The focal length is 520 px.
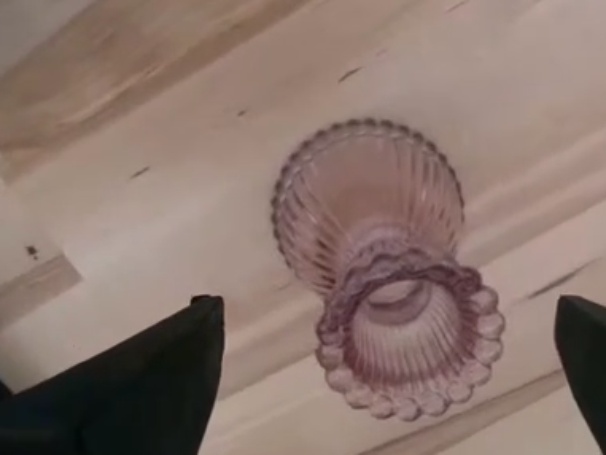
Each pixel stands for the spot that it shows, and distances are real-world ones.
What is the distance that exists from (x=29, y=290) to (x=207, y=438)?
9.2 centimetres

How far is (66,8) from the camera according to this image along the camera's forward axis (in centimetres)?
17.2

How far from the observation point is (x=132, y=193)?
190mm

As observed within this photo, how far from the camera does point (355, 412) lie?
21.7 centimetres

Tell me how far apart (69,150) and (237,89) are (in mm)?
63

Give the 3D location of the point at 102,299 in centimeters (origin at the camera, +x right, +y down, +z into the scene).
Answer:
(-7.5, 2.8, 20.2)

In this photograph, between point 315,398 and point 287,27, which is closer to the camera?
point 287,27

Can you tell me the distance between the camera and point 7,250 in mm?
197

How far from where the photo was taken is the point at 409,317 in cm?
11.1

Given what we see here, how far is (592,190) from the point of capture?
0.601 ft

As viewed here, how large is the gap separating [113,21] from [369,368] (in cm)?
13.8

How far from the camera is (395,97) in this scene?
0.176 metres

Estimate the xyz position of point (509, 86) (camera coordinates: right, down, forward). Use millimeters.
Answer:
(72, -49, 174)

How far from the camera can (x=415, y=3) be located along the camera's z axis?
0.167 metres

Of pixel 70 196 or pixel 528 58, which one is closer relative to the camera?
pixel 528 58

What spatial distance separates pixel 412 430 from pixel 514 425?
1.76 inches

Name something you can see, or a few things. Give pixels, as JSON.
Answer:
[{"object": "pink glass holder", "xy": [385, 285]}]

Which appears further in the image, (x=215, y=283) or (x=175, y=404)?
(x=215, y=283)
